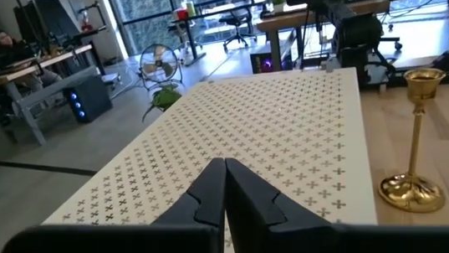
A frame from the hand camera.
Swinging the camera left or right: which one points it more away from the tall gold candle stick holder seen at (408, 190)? left
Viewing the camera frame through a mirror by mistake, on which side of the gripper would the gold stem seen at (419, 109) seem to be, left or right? left
